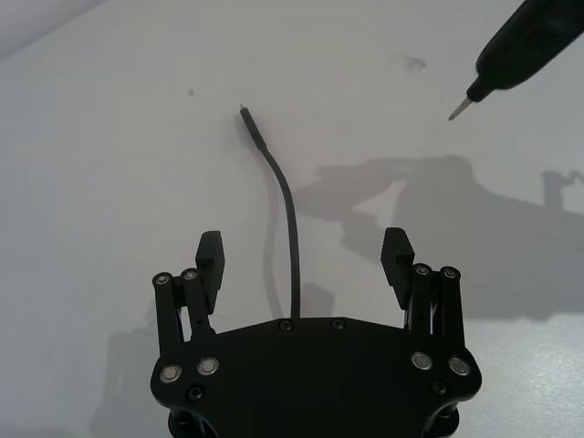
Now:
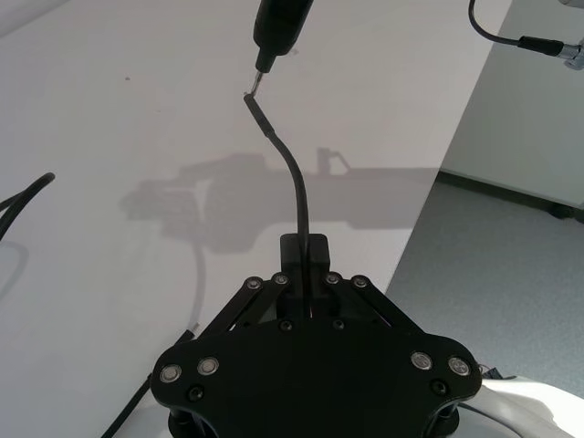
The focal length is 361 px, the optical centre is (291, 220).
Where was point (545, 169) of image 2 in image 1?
out of view
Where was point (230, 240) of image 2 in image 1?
hidden
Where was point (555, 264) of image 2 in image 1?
out of view
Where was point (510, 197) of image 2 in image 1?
out of view
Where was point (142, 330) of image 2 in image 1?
out of view
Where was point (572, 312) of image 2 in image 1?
out of view
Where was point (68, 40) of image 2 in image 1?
[131, 40]
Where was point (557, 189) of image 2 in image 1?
out of view
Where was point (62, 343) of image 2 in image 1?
out of view
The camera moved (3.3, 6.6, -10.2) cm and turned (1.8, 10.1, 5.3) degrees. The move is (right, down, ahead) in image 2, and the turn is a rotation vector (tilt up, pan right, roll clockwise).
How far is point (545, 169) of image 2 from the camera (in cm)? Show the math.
In image 1: out of view, so can't triangulate
Depth by eye ≈ 99.9 cm
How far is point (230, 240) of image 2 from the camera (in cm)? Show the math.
In image 1: hidden, so can't triangulate
Depth by eye ≈ 29.9 cm
